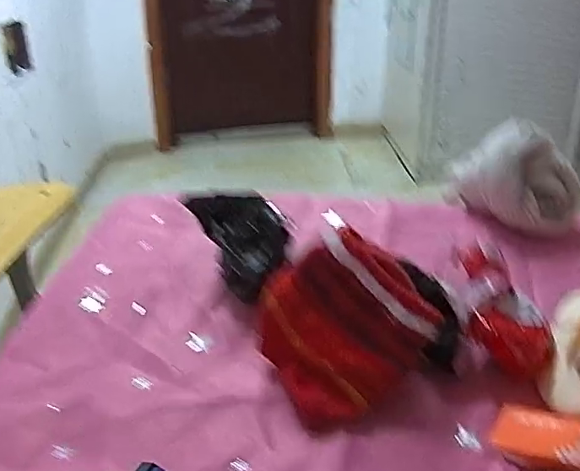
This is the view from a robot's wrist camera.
[INFO] depth reading for the black bag at [244, 241]: 0.3 meters
[INFO] d(the point at [344, 187], the black bag at [244, 241]): 1.9 meters
[INFO] the point at [405, 212] to the point at [255, 83] straight line: 2.3 meters
[INFO] dist the point at [421, 464] to the point at [125, 51]: 2.6 meters
[INFO] the point at [121, 401] → the point at [237, 42] length: 2.5 meters
[INFO] the point at [255, 83] camera distance: 2.6 meters
